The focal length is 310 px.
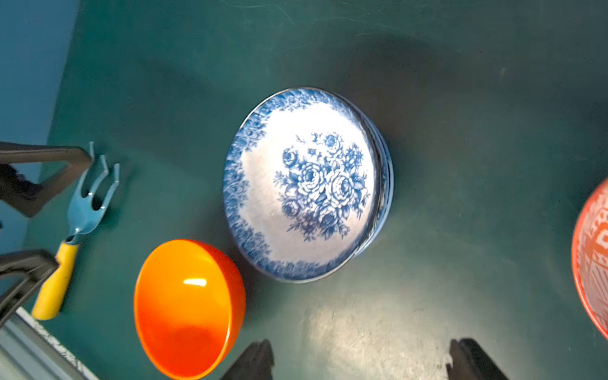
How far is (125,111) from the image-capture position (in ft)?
1.411

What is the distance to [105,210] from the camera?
0.438 meters

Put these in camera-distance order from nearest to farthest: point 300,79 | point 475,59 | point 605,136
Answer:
point 605,136
point 475,59
point 300,79

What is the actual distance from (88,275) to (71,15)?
0.334 m

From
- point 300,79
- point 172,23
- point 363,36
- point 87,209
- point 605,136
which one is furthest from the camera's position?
point 87,209

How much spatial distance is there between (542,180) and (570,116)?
0.155 ft

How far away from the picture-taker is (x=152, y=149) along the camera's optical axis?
0.404 metres

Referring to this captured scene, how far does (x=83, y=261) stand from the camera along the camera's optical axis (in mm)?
457

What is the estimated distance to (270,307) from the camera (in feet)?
1.034

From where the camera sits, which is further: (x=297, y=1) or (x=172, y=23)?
(x=172, y=23)

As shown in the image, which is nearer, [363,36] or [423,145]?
[423,145]

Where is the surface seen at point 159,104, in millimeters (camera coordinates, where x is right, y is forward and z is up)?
(-168, 402, 95)

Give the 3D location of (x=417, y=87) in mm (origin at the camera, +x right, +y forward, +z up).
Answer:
(98, 252, 82)

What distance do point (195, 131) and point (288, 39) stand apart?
0.143 m

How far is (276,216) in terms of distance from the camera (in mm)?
234

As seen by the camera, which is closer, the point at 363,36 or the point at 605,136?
the point at 605,136

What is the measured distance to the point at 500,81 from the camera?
221 mm

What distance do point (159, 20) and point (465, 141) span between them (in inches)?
15.07

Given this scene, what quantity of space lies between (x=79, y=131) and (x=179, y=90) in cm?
18.3

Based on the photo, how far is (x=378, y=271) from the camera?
0.263 metres

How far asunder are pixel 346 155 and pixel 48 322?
50.3 cm

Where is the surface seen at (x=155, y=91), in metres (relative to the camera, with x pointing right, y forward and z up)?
(-0.174, 0.407, 0.110)

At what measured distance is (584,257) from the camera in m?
0.156
